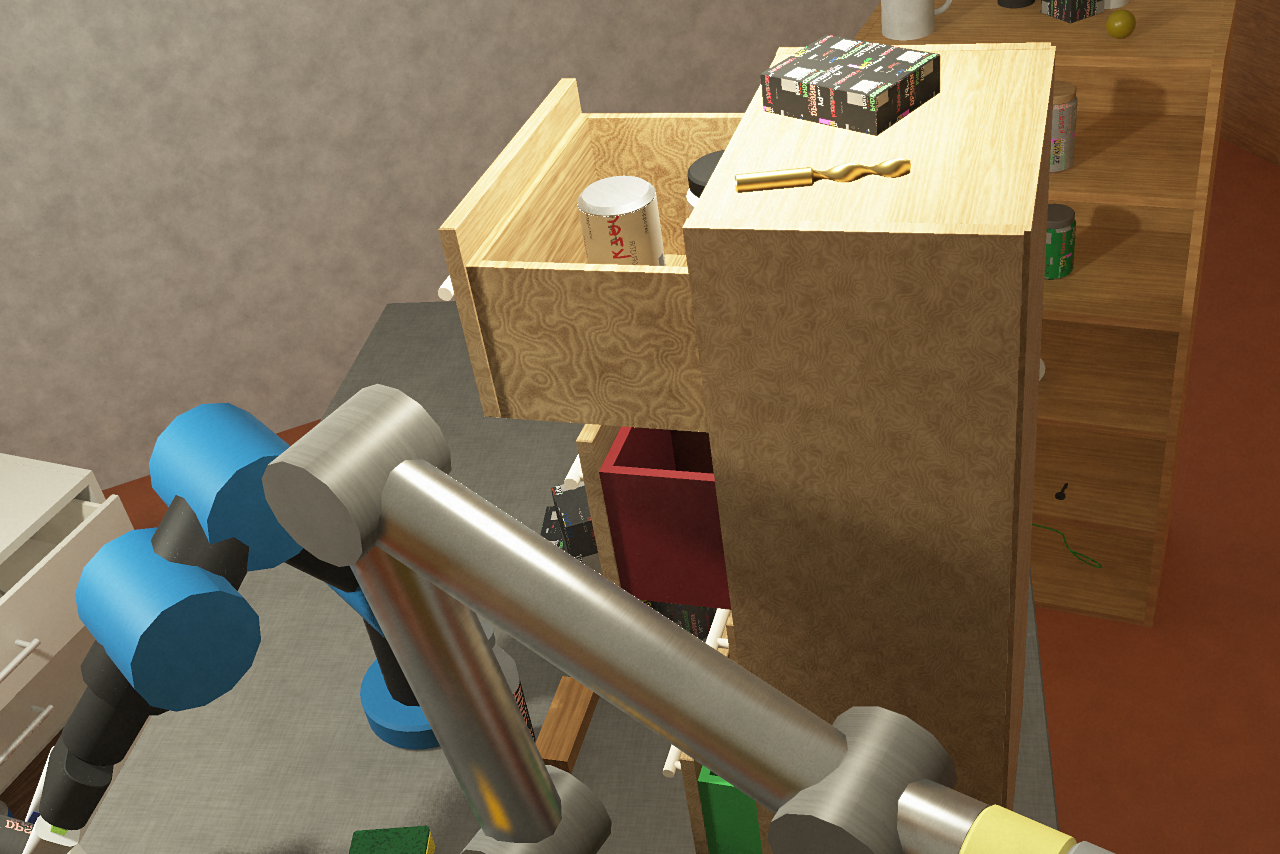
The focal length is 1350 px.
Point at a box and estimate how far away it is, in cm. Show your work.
Position in the image: (851, 84)
Opposite edges: (766, 70), (930, 98)
Span in the image = √((930 − 766)² + (98 − 70)²) = 166 px
Physical span ≈ 10.8 cm
Depth = focal length × physical span / span in the image = 1350 × 10.8 / 166 = 87.8 cm
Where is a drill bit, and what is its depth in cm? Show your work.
Position in the image: (813, 176)
Opposite edges: (735, 183), (910, 166)
Span in the image = √((910 − 735)² + (183 − 166)²) = 176 px
Physical span ≈ 10.4 cm
Depth = focal length × physical span / span in the image = 1350 × 10.4 / 176 = 79.8 cm
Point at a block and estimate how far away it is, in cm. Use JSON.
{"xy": [566, 724], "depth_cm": 134.6}
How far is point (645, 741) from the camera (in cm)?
134.2
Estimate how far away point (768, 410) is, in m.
0.847
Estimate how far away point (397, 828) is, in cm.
125.8
